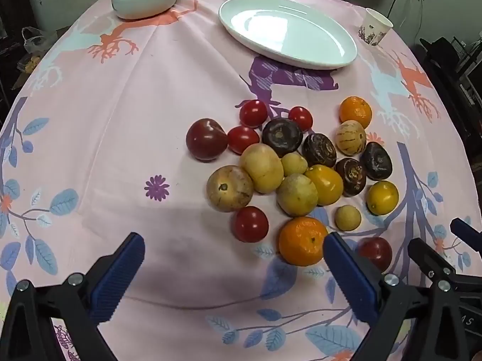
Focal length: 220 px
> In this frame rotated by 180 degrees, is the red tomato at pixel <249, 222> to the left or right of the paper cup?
Right
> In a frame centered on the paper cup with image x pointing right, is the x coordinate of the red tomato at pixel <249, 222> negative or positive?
Negative
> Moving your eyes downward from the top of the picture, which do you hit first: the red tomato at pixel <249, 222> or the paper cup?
The paper cup
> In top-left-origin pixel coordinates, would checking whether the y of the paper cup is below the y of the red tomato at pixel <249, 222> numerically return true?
Yes
